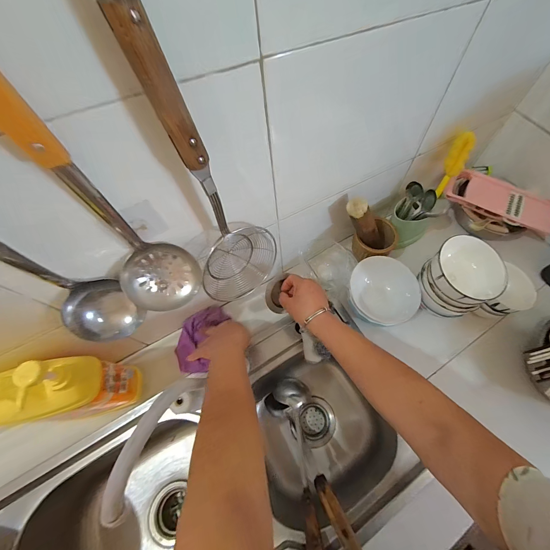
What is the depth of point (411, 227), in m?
0.608
